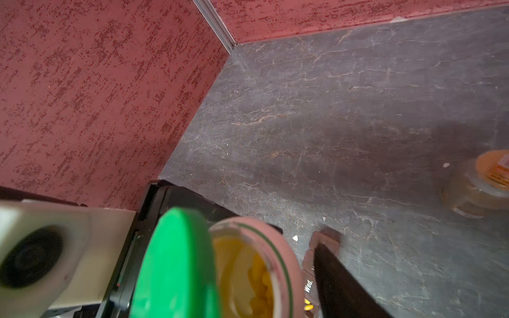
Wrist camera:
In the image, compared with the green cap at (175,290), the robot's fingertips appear higher.
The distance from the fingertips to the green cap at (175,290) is 6.1 cm.
